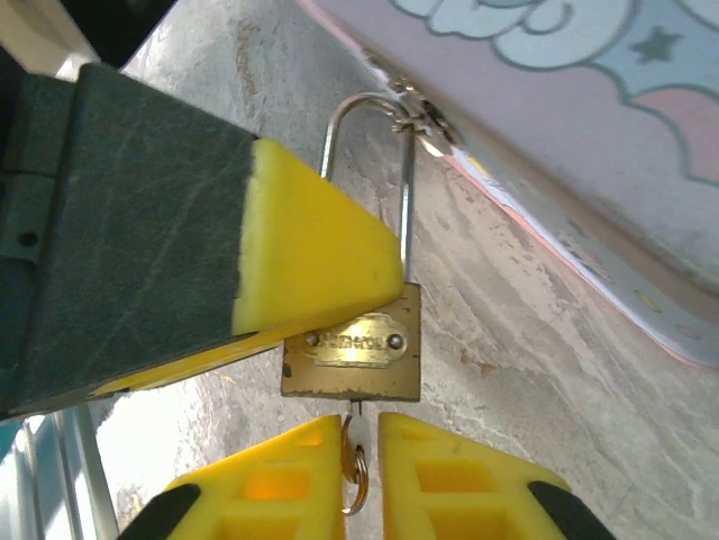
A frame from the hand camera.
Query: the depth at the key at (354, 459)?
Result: 95 millimetres
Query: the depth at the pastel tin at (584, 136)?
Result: 61 millimetres
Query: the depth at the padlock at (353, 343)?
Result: 91 millimetres
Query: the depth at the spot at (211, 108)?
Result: 265 millimetres
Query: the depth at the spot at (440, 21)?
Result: 83 millimetres
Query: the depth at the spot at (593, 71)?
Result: 63 millimetres
